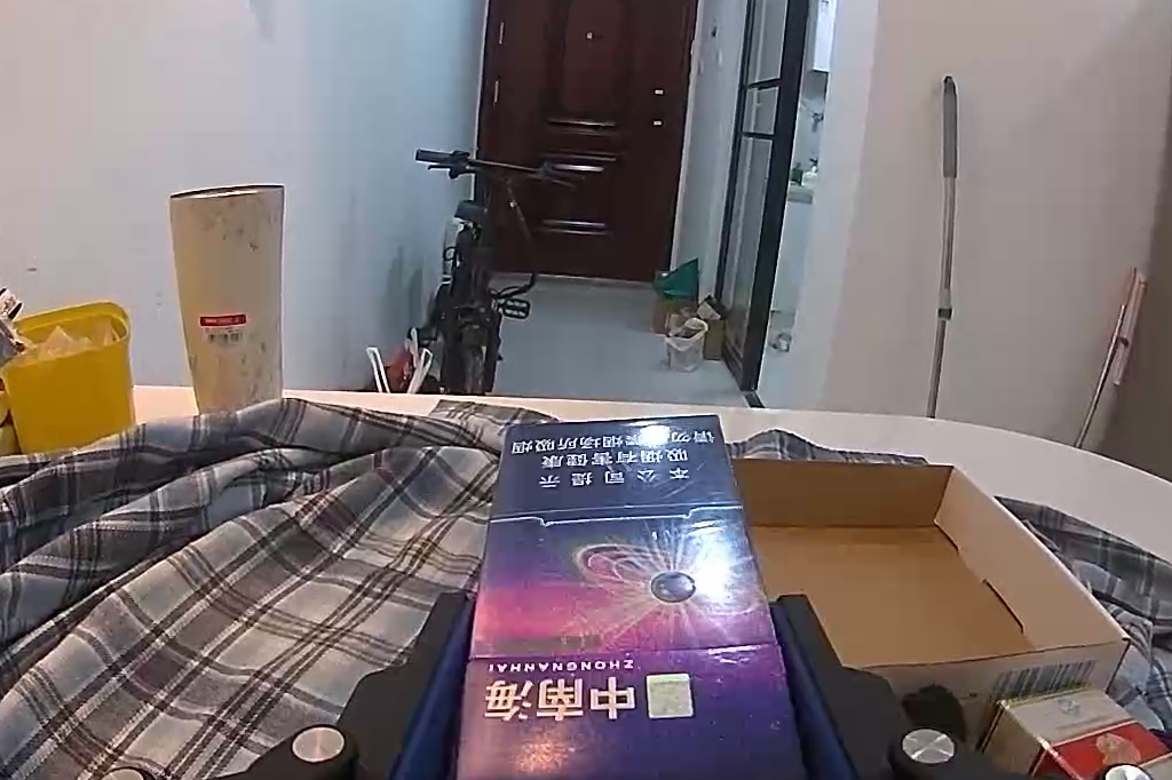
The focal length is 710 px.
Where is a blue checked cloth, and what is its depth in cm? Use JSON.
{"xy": [168, 597], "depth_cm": 26.4}
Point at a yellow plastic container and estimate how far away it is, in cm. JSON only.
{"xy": [66, 402], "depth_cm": 33.8}
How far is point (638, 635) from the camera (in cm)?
10.4
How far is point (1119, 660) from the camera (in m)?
0.218
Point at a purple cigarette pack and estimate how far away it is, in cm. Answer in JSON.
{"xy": [626, 716], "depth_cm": 9.2}
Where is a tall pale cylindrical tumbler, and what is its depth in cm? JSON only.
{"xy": [226, 231], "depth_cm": 38.7}
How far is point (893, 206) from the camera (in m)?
1.473
